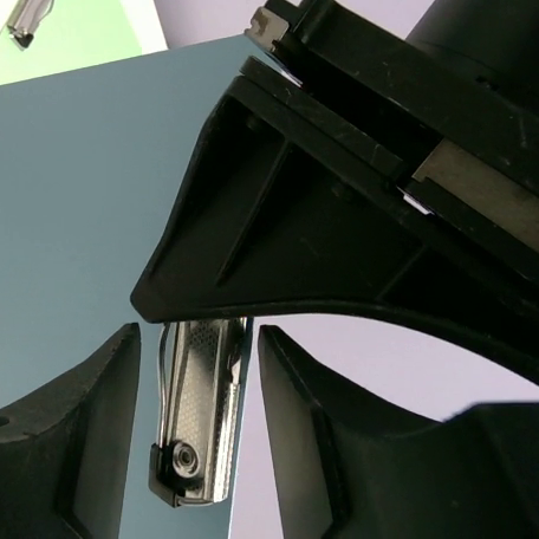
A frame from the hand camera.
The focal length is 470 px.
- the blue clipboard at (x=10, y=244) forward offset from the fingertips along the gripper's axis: 0.063 m
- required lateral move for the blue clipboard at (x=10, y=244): left
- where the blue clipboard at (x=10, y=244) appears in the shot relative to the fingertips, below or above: above
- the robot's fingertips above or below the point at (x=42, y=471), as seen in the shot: above
